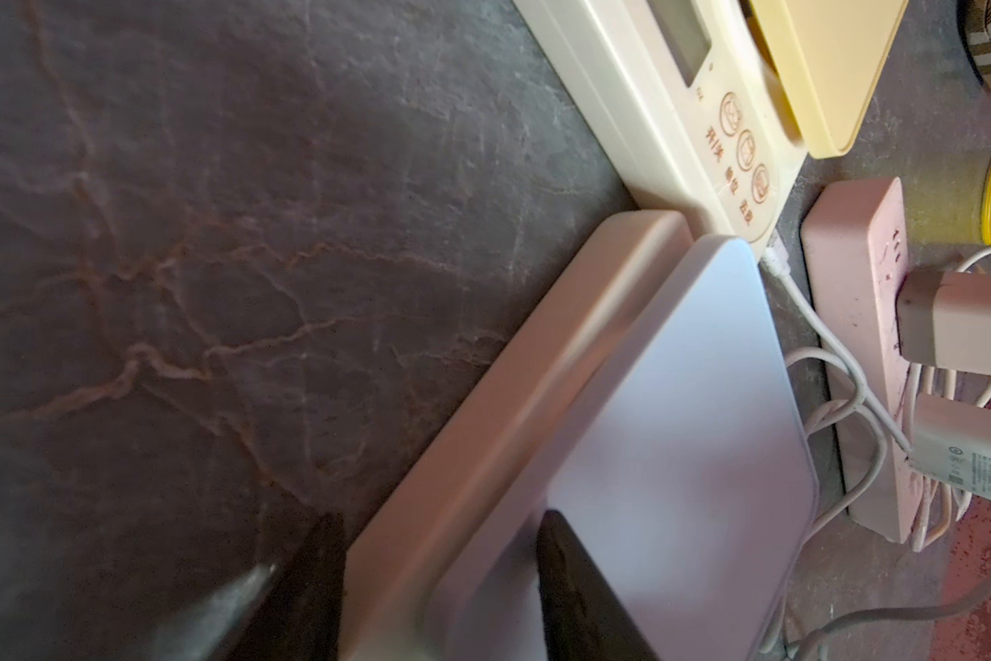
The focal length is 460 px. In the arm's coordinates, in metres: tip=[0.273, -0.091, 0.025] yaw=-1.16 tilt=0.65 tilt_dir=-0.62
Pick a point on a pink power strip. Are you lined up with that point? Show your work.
Pink power strip: pixel (851, 235)
Where the gripper would land if lowered vertically: (440, 535)
Gap right in the image ≈ 0.219 m
Gap up in the image ≈ 0.050 m
Image right, in the arm's axes = (cos(yaw), sin(yaw)) = (cos(-1.16), sin(-1.16)) = (0.399, -0.917)
Image up, in the arm's axes = (-sin(yaw), cos(yaw)) = (0.917, 0.399)
Move = gap right · image right + gap up · image up = 0.219 · (0.399, -0.917) + 0.050 · (0.917, 0.399) = (0.133, -0.181) m
Goal = tip + move = (0.273, -0.091) + (0.133, -0.181) = (0.406, -0.272) m
Distance to move = √(0.133² + (-0.181)²) = 0.225 m
Lined up (within 0.02 m)? 0.225 ≥ 0.02, so no
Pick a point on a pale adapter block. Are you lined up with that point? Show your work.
Pale adapter block: pixel (974, 320)
Where the gripper would land if lowered vertically: (440, 535)
Gap right in the image ≈ 0.260 m
Gap up in the image ≈ 0.014 m
Image right, in the arm's axes = (cos(yaw), sin(yaw)) = (cos(-1.16), sin(-1.16)) = (0.399, -0.917)
Image up, in the arm's axes = (-sin(yaw), cos(yaw)) = (0.917, 0.399)
Move = gap right · image right + gap up · image up = 0.260 · (0.399, -0.917) + 0.014 · (0.917, 0.399) = (0.117, -0.233) m
Goal = tip + move = (0.273, -0.091) + (0.117, -0.233) = (0.390, -0.324) m
Distance to move = √(0.117² + (-0.233)²) = 0.261 m
Lined up (within 0.02 m)? 0.261 ≥ 0.02, so no
